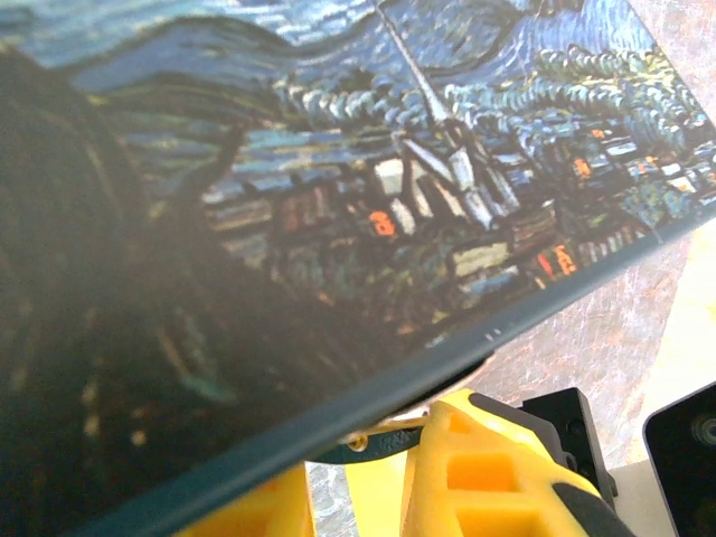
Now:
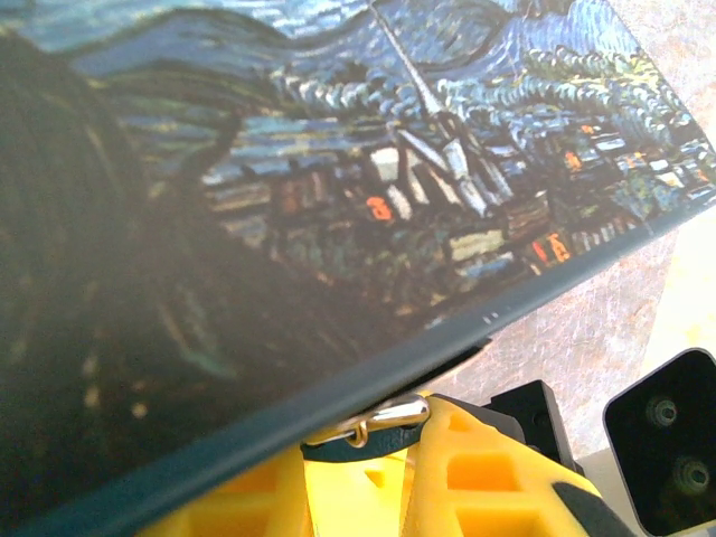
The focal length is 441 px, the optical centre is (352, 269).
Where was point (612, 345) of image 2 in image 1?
[629, 319]
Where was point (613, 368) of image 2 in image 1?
[630, 344]
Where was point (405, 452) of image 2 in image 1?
moved
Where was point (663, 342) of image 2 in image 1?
[685, 319]
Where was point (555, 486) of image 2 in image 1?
on the gripper
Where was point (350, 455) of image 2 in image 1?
on the gripper
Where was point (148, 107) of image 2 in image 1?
moved
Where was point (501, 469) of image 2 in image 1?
on the gripper
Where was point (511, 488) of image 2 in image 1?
on the gripper
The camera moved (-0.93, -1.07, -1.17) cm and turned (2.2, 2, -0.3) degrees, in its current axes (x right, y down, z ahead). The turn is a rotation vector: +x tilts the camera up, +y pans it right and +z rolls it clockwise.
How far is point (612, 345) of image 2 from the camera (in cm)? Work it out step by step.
Same point in image 1: (629, 319)
Lens distortion: small
With the camera's turn undone = (629, 319) rotated by (-2.2, -2, 0.3) degrees = (609, 336)
Parallax in y = 336 − 345 = -9 px, too small to triangulate
Depth by eye ≈ 44.3 cm
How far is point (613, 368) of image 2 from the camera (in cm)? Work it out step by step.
Same point in image 1: (630, 344)
Lens distortion: small
With the camera's turn undone = (630, 344) rotated by (-2.2, -2, 0.3) degrees = (610, 361)
Parallax in y = 361 − 368 = -7 px, too small to triangulate
Depth by eye ≈ 46.0 cm
